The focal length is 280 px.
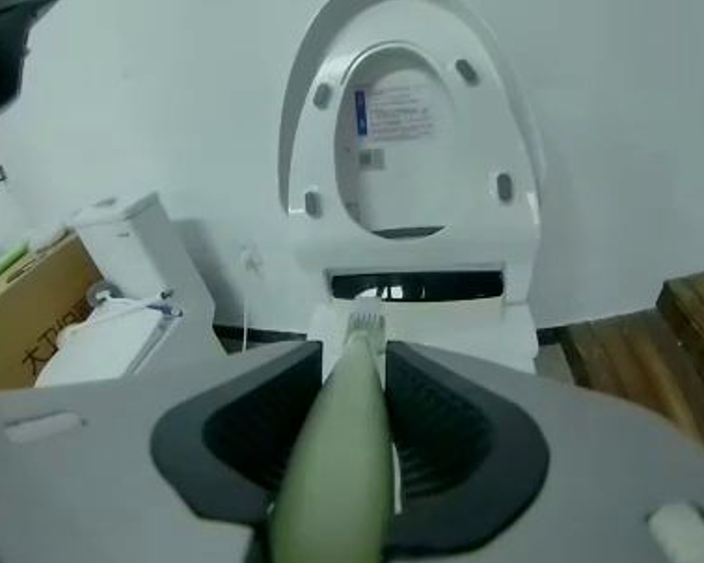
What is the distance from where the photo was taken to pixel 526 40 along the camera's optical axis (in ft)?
1.06

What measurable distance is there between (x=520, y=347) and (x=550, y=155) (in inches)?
15.04

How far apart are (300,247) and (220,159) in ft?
1.22

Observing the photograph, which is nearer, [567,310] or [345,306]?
[345,306]

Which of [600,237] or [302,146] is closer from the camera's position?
[302,146]

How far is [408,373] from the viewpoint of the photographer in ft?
0.33

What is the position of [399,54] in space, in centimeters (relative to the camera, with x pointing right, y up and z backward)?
(7.6, 34.5, -33.7)

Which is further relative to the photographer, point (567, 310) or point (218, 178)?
point (567, 310)

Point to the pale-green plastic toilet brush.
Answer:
[324,517]

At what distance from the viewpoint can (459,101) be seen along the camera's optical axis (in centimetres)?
32.6

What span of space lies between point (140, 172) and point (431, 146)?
831mm

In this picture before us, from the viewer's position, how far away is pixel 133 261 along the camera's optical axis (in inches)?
25.26

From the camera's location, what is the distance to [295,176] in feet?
1.40

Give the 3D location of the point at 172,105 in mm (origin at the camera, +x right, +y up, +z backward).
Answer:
(-462, 413, -536)

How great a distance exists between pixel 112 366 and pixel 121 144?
62.2 centimetres

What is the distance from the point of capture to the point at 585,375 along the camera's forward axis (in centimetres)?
64.4

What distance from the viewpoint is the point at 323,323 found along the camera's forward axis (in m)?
0.55

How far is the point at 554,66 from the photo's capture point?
340mm
